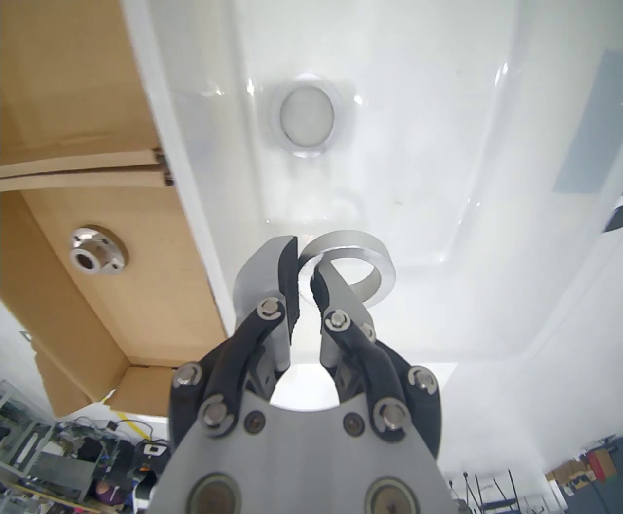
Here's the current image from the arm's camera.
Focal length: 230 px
### Estimate how far from the lens pixel column 509, row 163 is. In m, please.
Measured from the camera, pixel column 509, row 163 is 0.169m away.

### Give me the range from the camera to pixel column 133, row 248. In m, please.
In camera coordinates, pixel column 133, row 248 has a depth of 0.230m.

### I'm trying to tell which is farther from the camera, pixel column 153, row 463 or pixel column 488, row 30.
Of pixel column 153, row 463 and pixel column 488, row 30, the one with the larger depth is pixel column 153, row 463.

### Would you say pixel column 234, row 173 or pixel column 67, row 463 is farther from the camera?
In this photo, of pixel column 234, row 173 and pixel column 67, row 463, the more distant one is pixel column 67, row 463.

### Given 0.09m, is pixel column 344, row 80 nearer the camera than that? (Y/N)
N.

### How much distance lies between pixel column 488, row 30 and pixel column 344, row 80, point to point? In m, please.
Measured in 3D, the distance from pixel column 488, row 30 to pixel column 344, row 80 is 0.094m.

